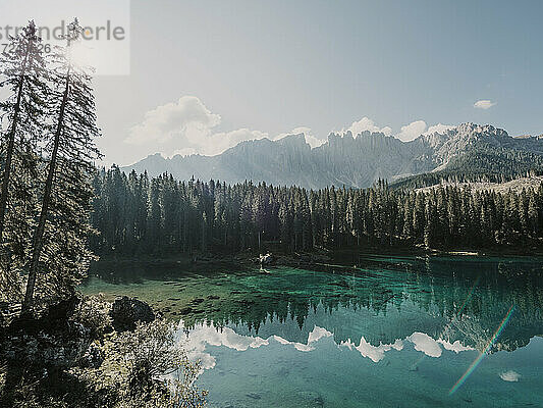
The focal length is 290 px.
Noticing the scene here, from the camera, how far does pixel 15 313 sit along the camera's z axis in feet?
52.5

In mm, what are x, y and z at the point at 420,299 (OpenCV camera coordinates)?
(21415, 13703, 41151)

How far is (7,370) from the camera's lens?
12.1 metres

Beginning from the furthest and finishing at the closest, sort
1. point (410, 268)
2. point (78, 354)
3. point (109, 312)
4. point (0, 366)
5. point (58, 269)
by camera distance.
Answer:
point (410, 268) → point (109, 312) → point (58, 269) → point (78, 354) → point (0, 366)

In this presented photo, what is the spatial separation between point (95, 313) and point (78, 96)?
15.0 m

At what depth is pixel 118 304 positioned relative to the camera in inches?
1082

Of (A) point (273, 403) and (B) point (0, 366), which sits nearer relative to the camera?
(B) point (0, 366)

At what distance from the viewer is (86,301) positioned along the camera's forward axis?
23976 mm

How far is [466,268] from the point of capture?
69.3 meters

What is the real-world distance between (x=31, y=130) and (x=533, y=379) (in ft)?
118

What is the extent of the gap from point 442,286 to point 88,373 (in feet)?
175

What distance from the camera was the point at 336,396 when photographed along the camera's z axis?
16.8 meters

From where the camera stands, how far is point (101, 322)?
20.9m

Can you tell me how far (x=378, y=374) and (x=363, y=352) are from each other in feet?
14.3

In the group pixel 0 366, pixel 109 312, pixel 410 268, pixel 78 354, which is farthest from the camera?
pixel 410 268

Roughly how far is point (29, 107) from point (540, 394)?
35.1 meters

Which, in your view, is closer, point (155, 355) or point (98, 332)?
point (155, 355)

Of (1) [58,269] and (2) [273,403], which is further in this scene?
(1) [58,269]

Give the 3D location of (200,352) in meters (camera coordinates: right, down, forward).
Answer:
(-5.58, 11.74, 23.36)

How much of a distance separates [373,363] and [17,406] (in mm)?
20362

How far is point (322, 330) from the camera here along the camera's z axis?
2901 centimetres

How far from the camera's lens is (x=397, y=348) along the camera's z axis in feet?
80.2

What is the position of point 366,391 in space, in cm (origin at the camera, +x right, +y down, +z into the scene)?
(574, 1128, 1740)
